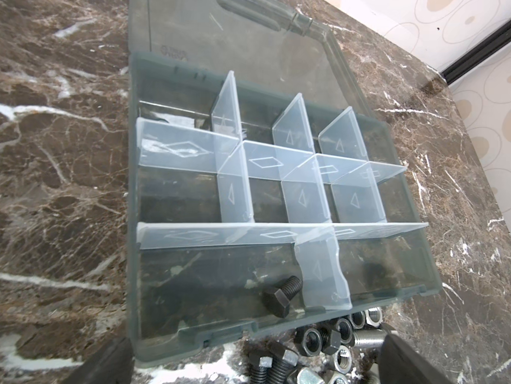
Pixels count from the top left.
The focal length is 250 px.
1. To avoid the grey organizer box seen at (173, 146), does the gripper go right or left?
Right
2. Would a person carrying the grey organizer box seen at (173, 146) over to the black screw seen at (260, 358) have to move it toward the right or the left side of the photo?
Right
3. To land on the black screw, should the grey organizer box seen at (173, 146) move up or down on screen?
Down
